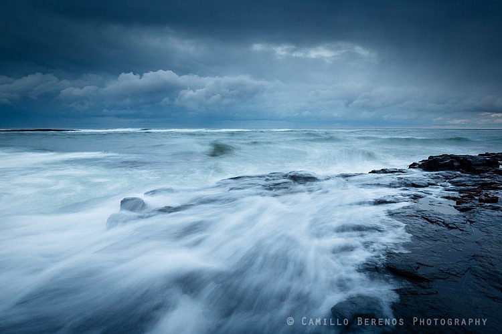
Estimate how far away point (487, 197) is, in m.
3.963
